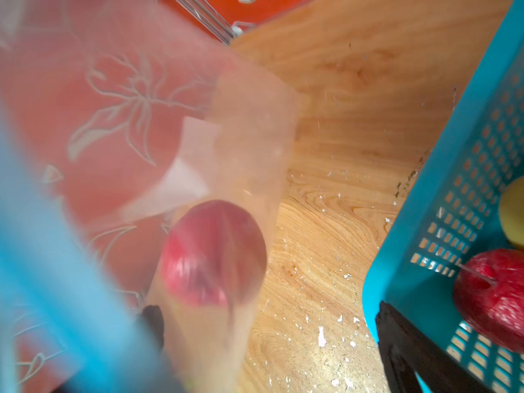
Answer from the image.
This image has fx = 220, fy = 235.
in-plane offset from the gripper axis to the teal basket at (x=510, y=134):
right: 16.6 cm, up: 5.1 cm
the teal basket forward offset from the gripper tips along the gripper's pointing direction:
8.7 cm
